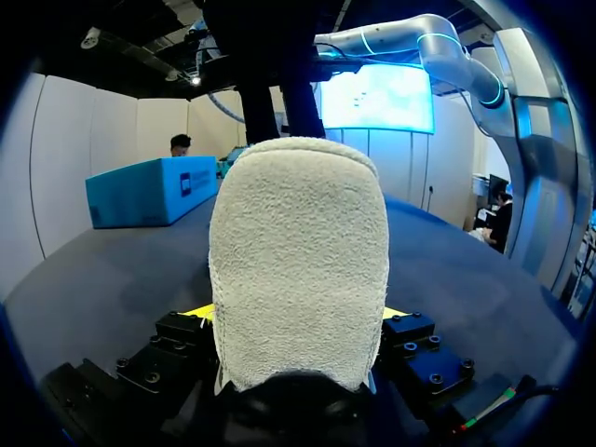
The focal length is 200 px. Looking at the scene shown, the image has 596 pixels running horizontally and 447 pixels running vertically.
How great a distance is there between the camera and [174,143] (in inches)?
55.89

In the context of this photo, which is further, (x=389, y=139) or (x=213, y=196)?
(x=389, y=139)

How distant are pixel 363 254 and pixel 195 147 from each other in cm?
284.9

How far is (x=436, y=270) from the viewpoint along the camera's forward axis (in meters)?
0.202

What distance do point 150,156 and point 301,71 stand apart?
260.6 centimetres

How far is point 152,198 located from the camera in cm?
32.4

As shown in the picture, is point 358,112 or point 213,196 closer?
point 213,196

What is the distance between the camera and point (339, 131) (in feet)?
5.697

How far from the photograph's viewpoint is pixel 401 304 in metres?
0.154

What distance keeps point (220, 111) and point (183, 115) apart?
22.67 inches

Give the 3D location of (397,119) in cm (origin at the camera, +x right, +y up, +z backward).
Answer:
(83.6, 90.0, -129.6)

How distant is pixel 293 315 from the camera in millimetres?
52

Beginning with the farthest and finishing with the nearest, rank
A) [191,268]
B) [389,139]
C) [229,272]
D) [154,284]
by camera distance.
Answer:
[389,139] > [191,268] > [154,284] > [229,272]

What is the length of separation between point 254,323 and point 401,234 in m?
0.336

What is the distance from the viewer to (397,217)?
0.416 m

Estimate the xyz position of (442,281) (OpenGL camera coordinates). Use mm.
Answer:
(172, -63, -179)

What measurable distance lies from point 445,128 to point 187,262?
2873mm

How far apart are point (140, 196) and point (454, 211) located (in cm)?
302.4

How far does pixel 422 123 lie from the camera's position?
117.8 cm

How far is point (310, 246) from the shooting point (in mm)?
54

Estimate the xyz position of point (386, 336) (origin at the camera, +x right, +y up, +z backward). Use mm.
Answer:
(37, -44, -66)

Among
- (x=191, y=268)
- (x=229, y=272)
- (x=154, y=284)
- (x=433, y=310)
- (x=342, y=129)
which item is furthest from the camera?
(x=342, y=129)

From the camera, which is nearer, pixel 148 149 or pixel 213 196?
pixel 213 196
